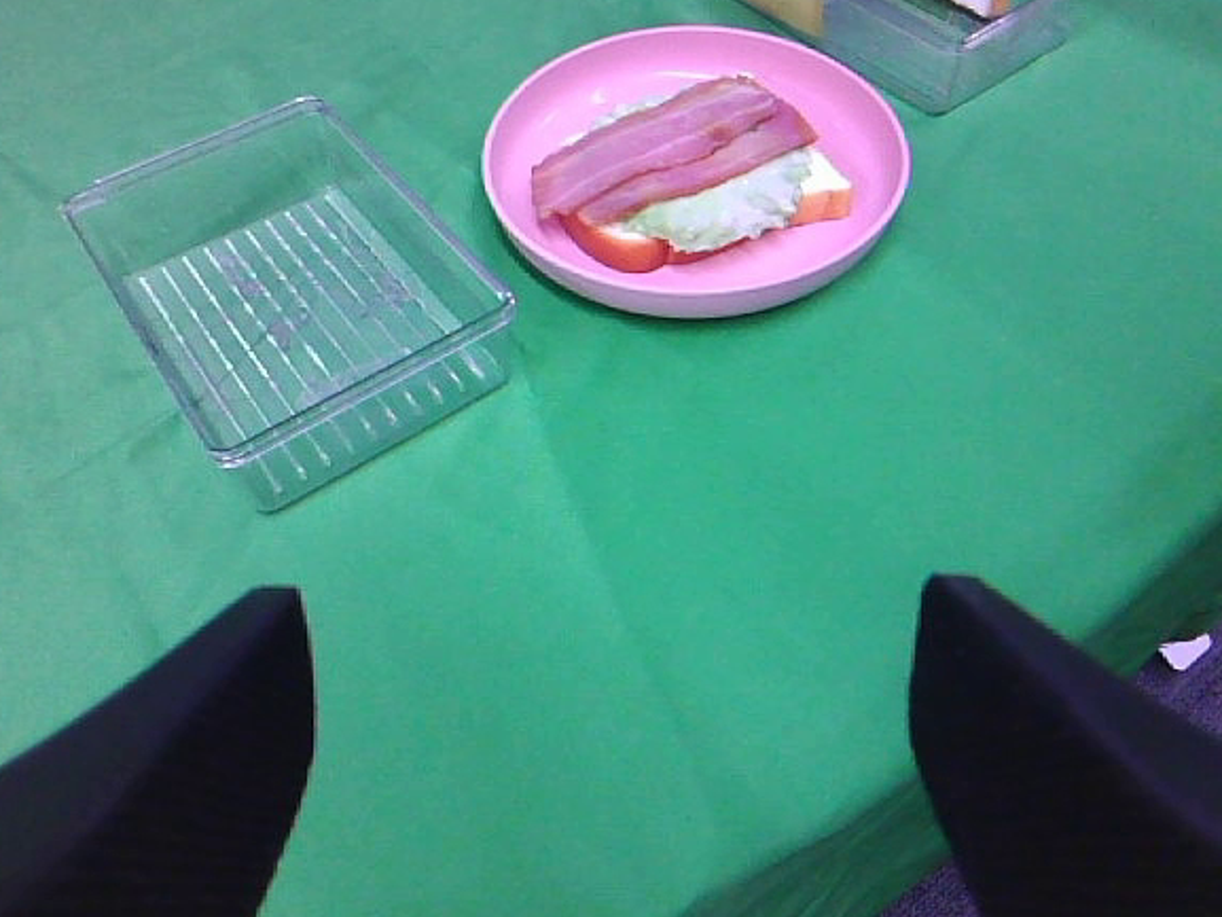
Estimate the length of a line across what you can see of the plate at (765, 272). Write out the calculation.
Physical size ≈ 20.8 cm
Opposite edges: (483, 171), (907, 171)
Apparent size = 907 − 483 = 424 px
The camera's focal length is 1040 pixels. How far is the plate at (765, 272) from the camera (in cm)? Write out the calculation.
Depth = focal length × physical size / apparent size = 1040 × 20.8 / 424 = 51.0 cm
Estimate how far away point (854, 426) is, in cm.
44.6
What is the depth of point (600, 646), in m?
0.39
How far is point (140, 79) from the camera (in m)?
0.63
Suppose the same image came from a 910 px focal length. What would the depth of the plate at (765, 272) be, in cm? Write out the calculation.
Depth = focal length × physical size / apparent size = 910 × 20.8 / 424 = 44.6 cm
